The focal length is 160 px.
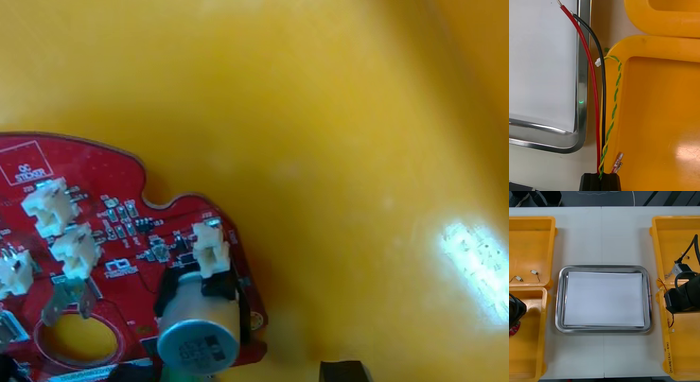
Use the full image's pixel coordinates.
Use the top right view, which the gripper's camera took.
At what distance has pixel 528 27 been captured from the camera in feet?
0.616

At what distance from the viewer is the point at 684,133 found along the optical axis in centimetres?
20.8

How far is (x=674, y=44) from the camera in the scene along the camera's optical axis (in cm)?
11.1

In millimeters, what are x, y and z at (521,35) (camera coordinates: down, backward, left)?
(-73, -193, 102)

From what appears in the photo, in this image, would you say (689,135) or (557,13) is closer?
(557,13)

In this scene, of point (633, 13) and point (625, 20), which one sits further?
point (625, 20)

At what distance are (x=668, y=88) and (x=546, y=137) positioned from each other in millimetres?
180

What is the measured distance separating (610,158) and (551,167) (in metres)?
0.167

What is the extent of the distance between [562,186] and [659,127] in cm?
22.0

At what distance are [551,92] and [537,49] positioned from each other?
0.190 feet

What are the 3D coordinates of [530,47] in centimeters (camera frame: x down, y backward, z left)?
(-6.0, -19.7, 9.3)

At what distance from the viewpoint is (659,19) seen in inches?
4.20

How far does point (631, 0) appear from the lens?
0.348 feet

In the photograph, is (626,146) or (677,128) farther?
(626,146)

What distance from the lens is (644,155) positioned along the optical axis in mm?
231

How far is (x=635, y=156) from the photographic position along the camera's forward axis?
23.5 centimetres

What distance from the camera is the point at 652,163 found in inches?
9.24
